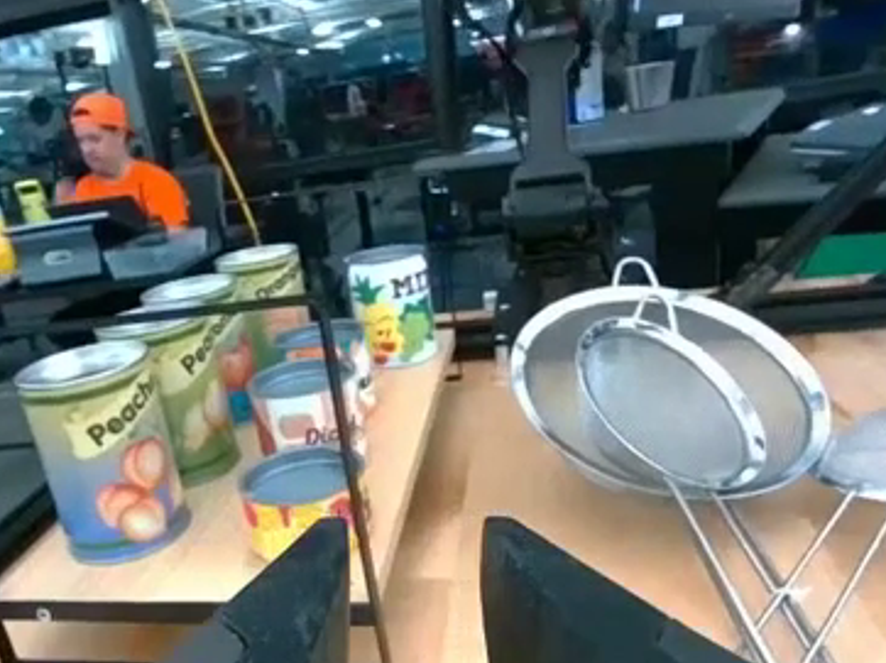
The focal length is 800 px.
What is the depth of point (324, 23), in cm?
297.8
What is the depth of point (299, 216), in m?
3.230
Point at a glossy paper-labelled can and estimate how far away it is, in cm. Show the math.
Position in the image: (89, 390)
Opposite edges: (44, 473), (167, 433)
Apparent size = sqrt((167 - 44)^2 + (473 - 433)^2) = 129 px
Physical size ≈ 6.3 cm
Depth = focal length * physical size / apparent size = 800 * 6.3 / 129 = 39.1 cm
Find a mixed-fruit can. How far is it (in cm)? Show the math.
Position in the image: (294, 483)
Opposite edges: (246, 509), (348, 494)
Apparent size = sqrt((348 - 246)^2 + (509 - 494)^2) = 103 px
Physical size ≈ 4.9 cm
Depth = focal length * physical size / apparent size = 800 * 4.9 / 103 = 38.1 cm
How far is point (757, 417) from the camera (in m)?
0.457
